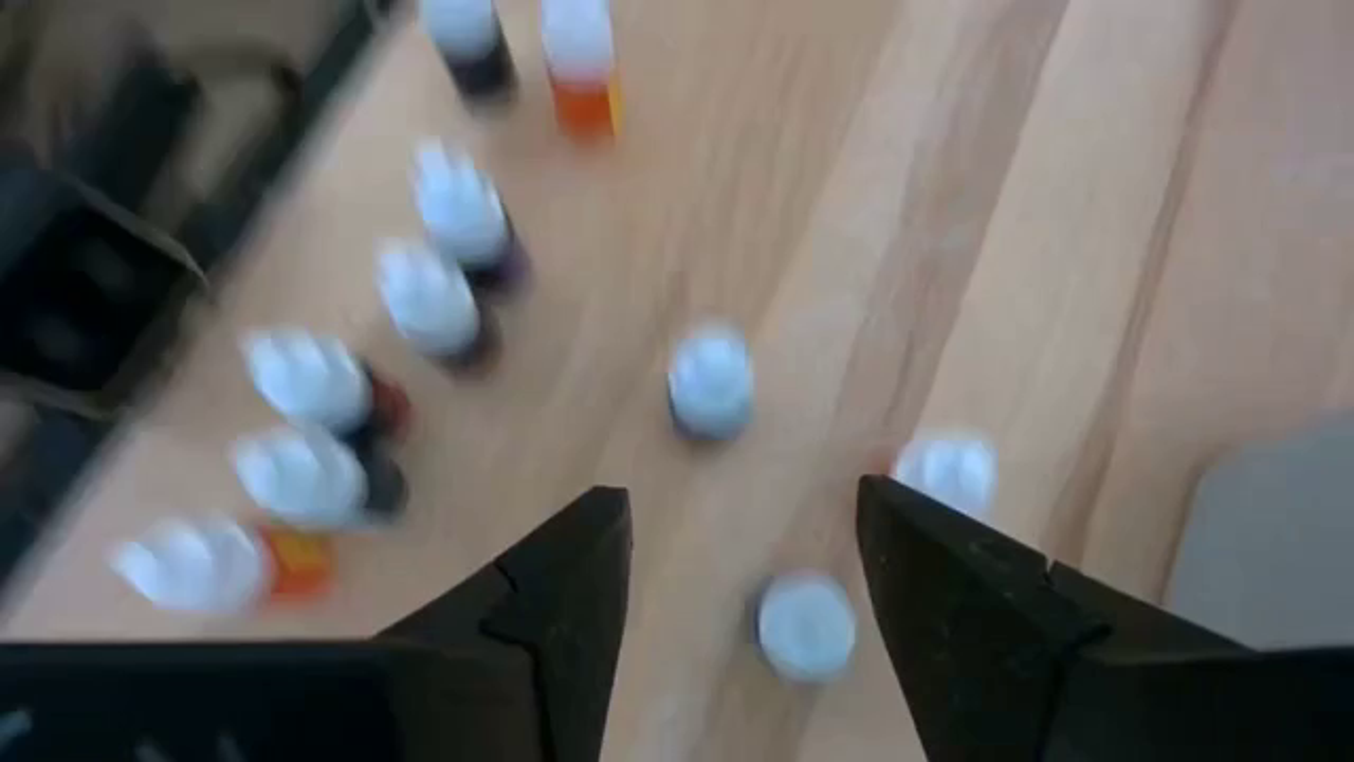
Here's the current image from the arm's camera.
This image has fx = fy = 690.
(1) Rotate the picture 90 degrees clockwise. Does the small white cap at x=807, y=614 end up above or below the orange-bodied bottle at x=576, y=81?
Solution: below
(2) If the orange-bodied bottle at x=576, y=81 should be pushed toward the small white cap at x=807, y=614, do the fingers go on its right or left side in the camera image?
Solution: left
